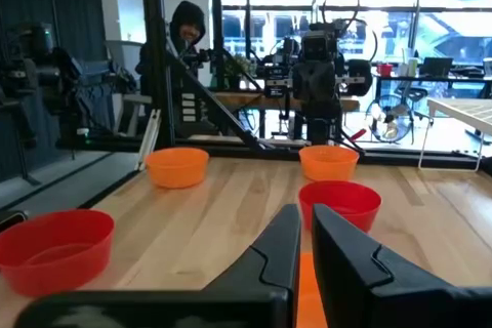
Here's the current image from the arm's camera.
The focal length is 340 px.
- Is the fingertip distance to the red bowl at pixel (32, 244) shorter than 20 cm? (yes/no)
= No
